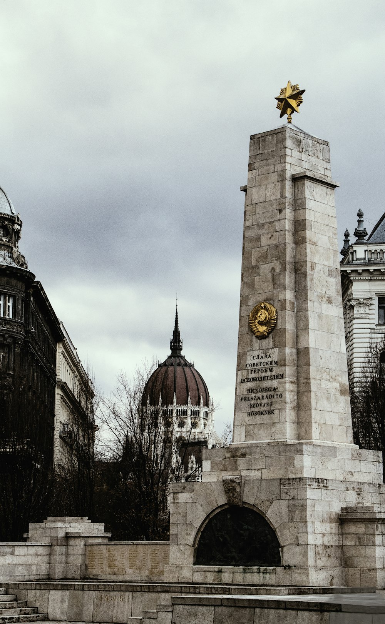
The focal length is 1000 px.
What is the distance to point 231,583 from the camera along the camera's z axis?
24.2m

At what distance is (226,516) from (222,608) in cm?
601

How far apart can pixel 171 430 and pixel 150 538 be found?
41.3ft

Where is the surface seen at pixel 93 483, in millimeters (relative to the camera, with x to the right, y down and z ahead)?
(-5492, 9550, 55688)

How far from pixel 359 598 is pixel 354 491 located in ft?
22.8

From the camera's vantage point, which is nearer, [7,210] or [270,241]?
[270,241]

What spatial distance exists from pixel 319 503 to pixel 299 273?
20.6 ft

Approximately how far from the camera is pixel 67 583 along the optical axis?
25938mm

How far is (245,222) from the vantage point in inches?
1101

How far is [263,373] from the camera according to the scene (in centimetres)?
2630

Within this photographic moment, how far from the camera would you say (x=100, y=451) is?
194 ft

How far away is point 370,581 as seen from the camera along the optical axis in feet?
76.7

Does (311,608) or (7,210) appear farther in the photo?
(7,210)

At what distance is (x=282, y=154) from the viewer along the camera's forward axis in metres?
27.5

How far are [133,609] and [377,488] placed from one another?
6.84 m

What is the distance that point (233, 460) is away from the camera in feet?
84.4

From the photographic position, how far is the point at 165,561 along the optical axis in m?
27.1

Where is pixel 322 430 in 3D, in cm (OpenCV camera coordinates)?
(332, 303, 2548)

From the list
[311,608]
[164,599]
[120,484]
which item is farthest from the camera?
[120,484]

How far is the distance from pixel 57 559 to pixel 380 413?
24.0m

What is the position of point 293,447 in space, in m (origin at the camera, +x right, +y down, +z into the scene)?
(2.47, 3.31, 24.47)

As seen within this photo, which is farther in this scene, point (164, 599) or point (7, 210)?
point (7, 210)

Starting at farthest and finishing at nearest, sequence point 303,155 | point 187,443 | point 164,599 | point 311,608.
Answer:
point 187,443 > point 303,155 > point 164,599 > point 311,608
